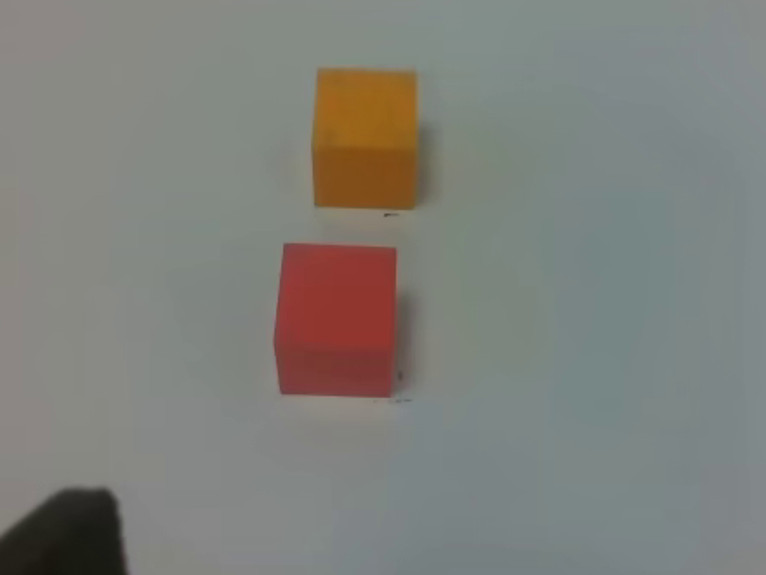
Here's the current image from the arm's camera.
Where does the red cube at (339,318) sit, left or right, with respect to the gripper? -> Going by the photo, left.
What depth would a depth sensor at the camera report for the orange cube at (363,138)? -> Around 41.1 cm.
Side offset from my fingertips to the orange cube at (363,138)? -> 2.6 cm to the left, approximately.
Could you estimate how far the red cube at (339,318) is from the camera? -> Its depth is about 36.2 cm.
